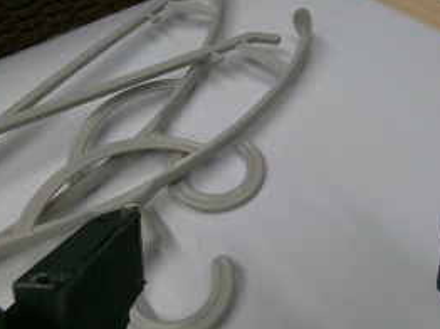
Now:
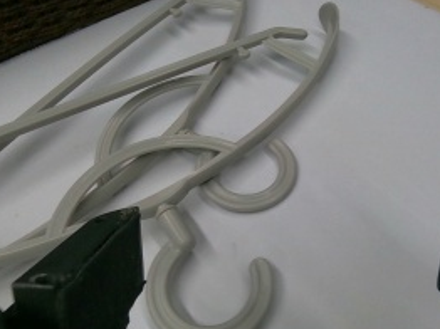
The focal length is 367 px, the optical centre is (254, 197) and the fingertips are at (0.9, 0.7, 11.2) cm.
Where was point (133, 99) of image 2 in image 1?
[107, 102]
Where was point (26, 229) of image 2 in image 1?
out of view
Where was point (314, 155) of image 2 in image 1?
[284, 156]
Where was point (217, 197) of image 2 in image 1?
[185, 197]
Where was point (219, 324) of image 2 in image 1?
[181, 320]
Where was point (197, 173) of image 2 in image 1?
[166, 173]
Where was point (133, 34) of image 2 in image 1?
[111, 39]
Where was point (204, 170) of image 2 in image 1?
[173, 170]
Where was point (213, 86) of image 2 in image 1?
[187, 89]
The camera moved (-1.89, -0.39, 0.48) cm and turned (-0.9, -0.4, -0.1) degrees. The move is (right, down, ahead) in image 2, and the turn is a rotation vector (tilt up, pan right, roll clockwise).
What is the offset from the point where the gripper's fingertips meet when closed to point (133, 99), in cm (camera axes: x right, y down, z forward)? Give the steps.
In image 1: (107, 102)
Lens distortion: small
Without the rotation = (107, 102) rotated by (0.9, 0.4, 0.1) degrees = (110, 96)
Parallax in x = 110 - 133 = -23 px
Pixels from centre = 110 - 254 = -144 px
Depth = (focal length * move right - pixels from centre * move ahead) / parallax = (367 * (-1.89) - (-144) * 0.48) / (-23) = (-693.63 - (-69.12)) / (-23) = -624.51 / (-23) = 27.2 cm
Right of the camera = (x - centre x) * depth / focal length = (133 - 254) * 27.2 / 367 = -9.0 cm
Down from the camera = (y - centre y) * depth / focal length = (99 - 197) * 27.2 / 367 = -7.3 cm
Offset = (right, down, depth) - fingertips = (-9.0, -7.3, 27.2) - (0.9, 0.7, 11.2) = (-9.9, -8.0, 16.0) cm
Is that point where the fingertips would close? no
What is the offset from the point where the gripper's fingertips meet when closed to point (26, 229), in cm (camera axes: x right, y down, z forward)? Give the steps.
In image 1: out of view, so can't triangulate
Estimated depth: about 22.3 cm
Right of the camera: about -14.1 cm
Down from the camera: about 1.9 cm
Offset = (right, down, depth) - fingertips = (-14.1, 1.9, 22.3) - (0.9, 0.7, 11.2) = (-15.0, 1.2, 11.1) cm
Is that point where the fingertips would close? no
